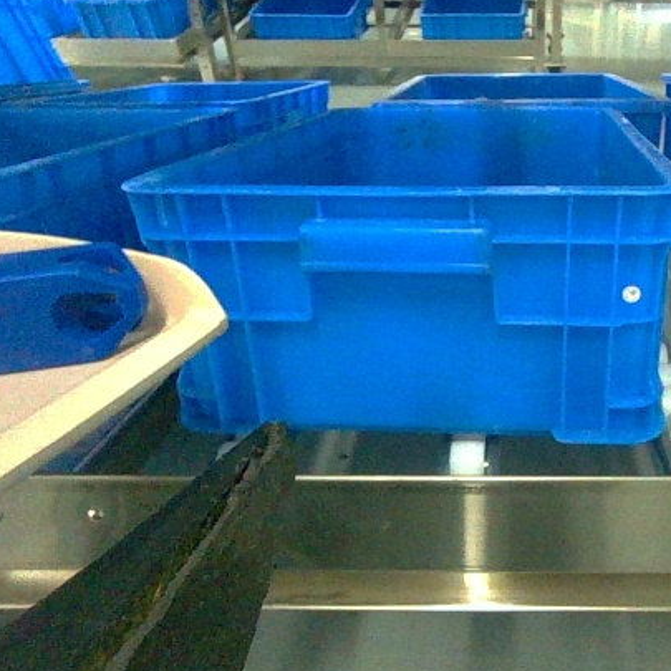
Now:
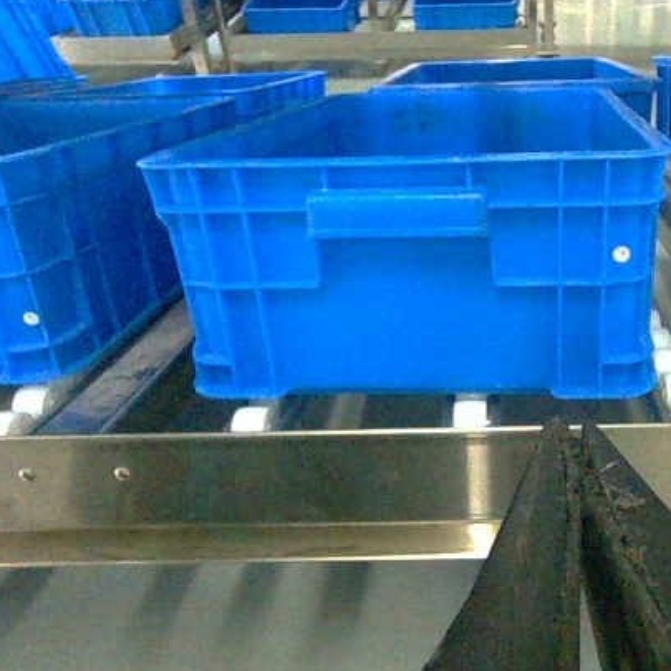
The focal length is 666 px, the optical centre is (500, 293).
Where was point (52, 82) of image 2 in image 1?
[50, 86]
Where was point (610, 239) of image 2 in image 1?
[620, 278]
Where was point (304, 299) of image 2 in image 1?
[294, 332]
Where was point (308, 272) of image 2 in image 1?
[300, 305]
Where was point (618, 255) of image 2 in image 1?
[628, 295]
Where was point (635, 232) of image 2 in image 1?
[646, 272]
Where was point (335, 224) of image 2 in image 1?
[329, 257]
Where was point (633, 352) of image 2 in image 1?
[641, 396]
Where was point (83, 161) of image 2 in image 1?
[71, 177]
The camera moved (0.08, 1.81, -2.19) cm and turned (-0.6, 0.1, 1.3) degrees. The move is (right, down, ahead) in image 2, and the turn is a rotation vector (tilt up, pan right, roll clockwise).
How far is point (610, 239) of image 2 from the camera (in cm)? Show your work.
In image 1: (620, 278)
Lens distortion: small
Corrected for the turn = (620, 278) rotated by (0.6, -0.1, -1.3) degrees = (618, 268)
Disparity in y = 268 − 239 = 29 px
Pixels from centre = 268 − 293 = -25 px
Depth = (focal length × move down − pixels from centre × move ahead) ÷ disparity = (666 × 1.81 − (-25) × (-2.19)) ÷ 29 = (1205.46 − 54.75) ÷ 29 = 1150.71 ÷ 29 = 39.7 cm
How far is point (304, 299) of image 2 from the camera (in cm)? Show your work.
In image 1: (294, 332)
Lens distortion: small
Corrected for the turn = (294, 332) rotated by (0.6, -0.1, -1.3) degrees = (294, 330)
Disparity in y = 330 − 299 = 31 px
Pixels from centre = 330 − 293 = 37 px
Depth = (focal length × move down − pixels from centre × move ahead) ÷ disparity = (666 × 1.81 − 37 × (-2.19)) ÷ 31 = (1205.46 − (-81.03)) ÷ 31 = 1286.49 ÷ 31 = 41.5 cm
